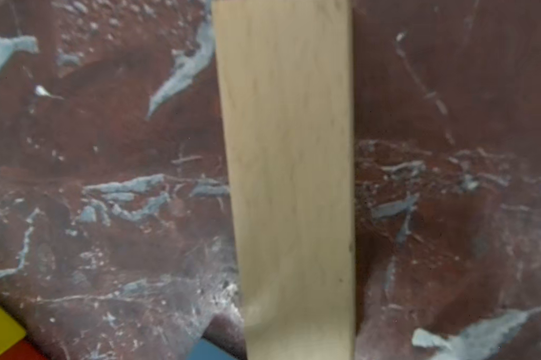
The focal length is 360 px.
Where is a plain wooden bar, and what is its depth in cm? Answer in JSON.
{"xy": [285, 35], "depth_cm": 7.5}
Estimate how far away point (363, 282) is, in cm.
10.3
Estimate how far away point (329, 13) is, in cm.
7.3
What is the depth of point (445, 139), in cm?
8.9
